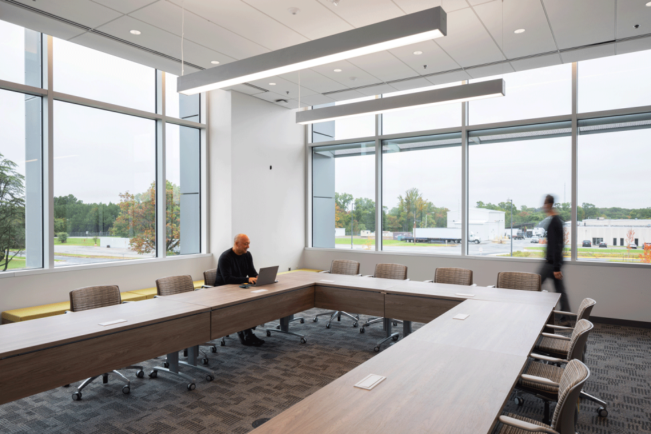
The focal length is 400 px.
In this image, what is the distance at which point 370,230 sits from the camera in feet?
27.2

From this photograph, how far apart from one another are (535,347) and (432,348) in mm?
1453

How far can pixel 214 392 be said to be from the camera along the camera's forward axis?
3531mm

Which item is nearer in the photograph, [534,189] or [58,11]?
[58,11]

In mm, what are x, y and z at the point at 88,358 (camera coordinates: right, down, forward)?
(-1617, 963, 2701)

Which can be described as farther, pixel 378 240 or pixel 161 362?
pixel 378 240

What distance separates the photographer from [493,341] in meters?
2.67

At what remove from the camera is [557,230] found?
206 inches

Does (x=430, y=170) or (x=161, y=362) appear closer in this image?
(x=161, y=362)

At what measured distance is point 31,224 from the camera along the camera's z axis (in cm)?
519

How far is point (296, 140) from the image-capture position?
8.72 metres

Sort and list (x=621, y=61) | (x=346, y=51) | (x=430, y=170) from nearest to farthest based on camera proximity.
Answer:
1. (x=346, y=51)
2. (x=621, y=61)
3. (x=430, y=170)

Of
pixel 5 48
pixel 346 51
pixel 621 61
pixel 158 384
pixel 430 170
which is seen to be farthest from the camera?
pixel 430 170

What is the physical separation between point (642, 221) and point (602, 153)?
3.81 feet

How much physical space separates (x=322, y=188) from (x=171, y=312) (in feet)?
19.6

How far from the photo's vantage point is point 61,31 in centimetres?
462

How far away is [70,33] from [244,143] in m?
3.16

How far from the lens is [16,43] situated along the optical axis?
5043 mm

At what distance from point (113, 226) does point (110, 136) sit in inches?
54.6

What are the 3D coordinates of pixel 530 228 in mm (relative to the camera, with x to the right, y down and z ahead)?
(3470, 187, 6703)

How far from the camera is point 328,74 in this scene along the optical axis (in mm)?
6180

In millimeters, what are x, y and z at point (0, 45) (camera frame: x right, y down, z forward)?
(-4033, -2132, 4910)

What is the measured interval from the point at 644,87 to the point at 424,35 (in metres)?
5.20
